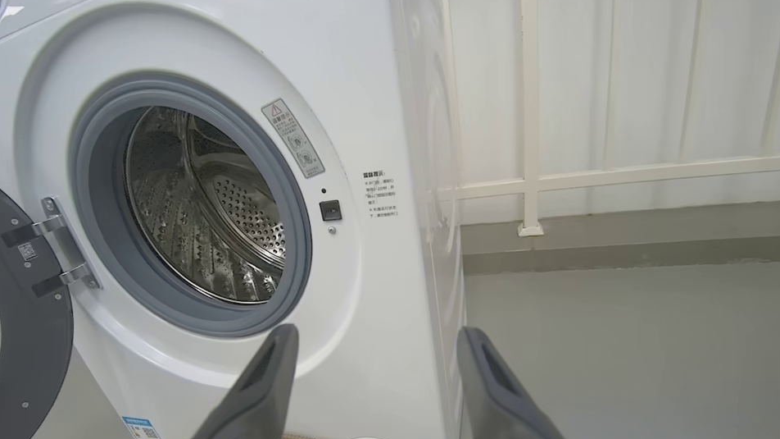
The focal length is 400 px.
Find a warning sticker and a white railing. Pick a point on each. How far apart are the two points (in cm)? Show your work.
Warning sticker: at (276, 110), depth ≈ 38.6 cm
White railing: at (683, 170), depth ≈ 96.6 cm
Offset in the image plane ≈ 88.2 cm
Depth offset = 96.6 - 38.6 = 58.0 cm
Total distance = √(offset in the image plane² + depth offset²) = √(88.2² + 58.0²) = 105.6 cm
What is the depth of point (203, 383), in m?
0.58
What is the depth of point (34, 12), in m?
0.39
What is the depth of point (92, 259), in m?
0.55
